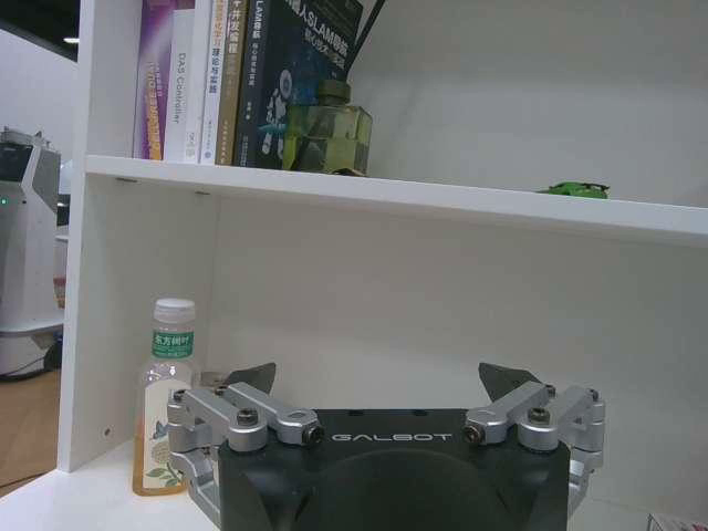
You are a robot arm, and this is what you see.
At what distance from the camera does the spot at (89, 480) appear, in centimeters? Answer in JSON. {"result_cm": 46.3}
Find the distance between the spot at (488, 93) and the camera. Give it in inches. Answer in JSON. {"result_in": 21.5}
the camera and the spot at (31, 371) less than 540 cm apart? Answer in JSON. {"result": true}
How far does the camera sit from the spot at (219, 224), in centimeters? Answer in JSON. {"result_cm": 66.6}
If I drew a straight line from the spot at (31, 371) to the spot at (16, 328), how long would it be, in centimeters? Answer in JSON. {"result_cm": 25.7}
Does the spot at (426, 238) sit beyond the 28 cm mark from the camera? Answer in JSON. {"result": true}
